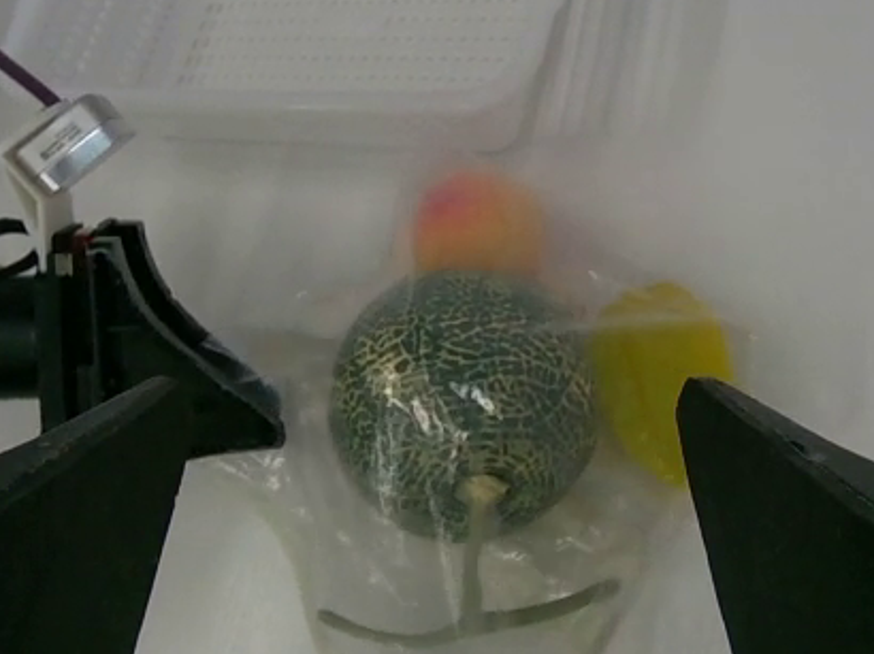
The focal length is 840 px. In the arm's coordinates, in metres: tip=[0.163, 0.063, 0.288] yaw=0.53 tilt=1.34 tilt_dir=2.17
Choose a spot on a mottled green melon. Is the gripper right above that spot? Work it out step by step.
Mottled green melon: pixel (463, 378)
Where the gripper would land: (606, 572)
Error right in the image ~ -0.038 m
Error up in the image ~ 0.062 m
Image right, in the arm's axes = (cos(yaw), sin(yaw)) = (cos(0.53), sin(0.53)) = (0.863, 0.506)
Image up, in the arm's axes = (-sin(yaw), cos(yaw)) = (-0.506, 0.863)
Move = error right * image right + error up * image up = -0.038 * (0.863, 0.506) + 0.062 * (-0.506, 0.863) = (-0.064, 0.034) m
New position = tip + move = (0.163, 0.063) + (-0.064, 0.034) = (0.099, 0.097) m
Length of the move = sqrt((-0.064)**2 + 0.034**2) = 0.072 m
Lined up (within 0.02 m)? 0.072 >= 0.02, so no
